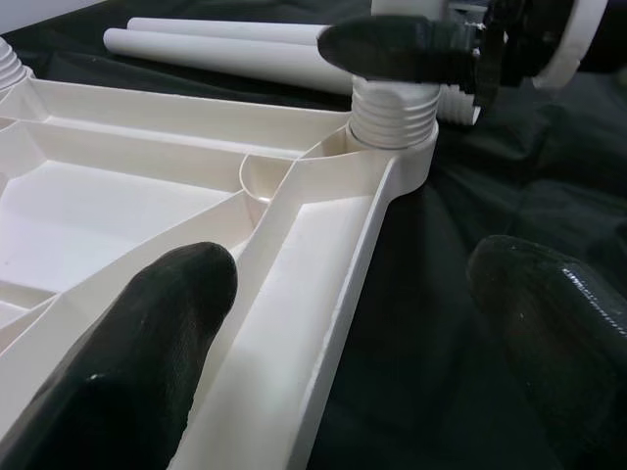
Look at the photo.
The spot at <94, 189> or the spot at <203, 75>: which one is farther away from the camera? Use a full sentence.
Comparing how far the spot at <94, 189> and the spot at <203, 75> are from the camera, the farther is the spot at <203, 75>.

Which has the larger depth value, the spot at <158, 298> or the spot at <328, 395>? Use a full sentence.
Between the spot at <158, 298> and the spot at <328, 395>, the one lying at greater depth is the spot at <328, 395>.

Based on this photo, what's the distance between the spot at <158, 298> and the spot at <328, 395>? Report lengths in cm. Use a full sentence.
From the spot at <158, 298> to the spot at <328, 395> it is 13.5 centimetres.

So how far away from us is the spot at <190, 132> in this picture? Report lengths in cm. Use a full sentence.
The distance from the camera to the spot at <190, 132> comes out to 28.1 centimetres.

